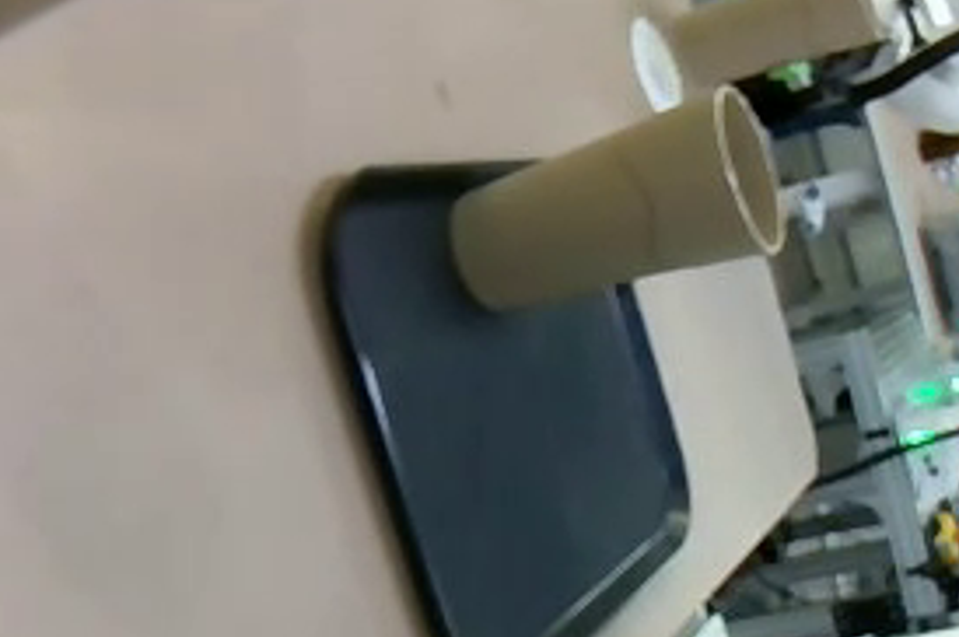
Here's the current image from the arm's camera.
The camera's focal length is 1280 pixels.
With the camera unmoved, the horizontal direction the cup must move in to be centred is left.
Seen from the camera, the offset of the black tray at x=519, y=428 from the cup at x=673, y=190 is 81 mm left, 108 mm down and 91 mm forward.
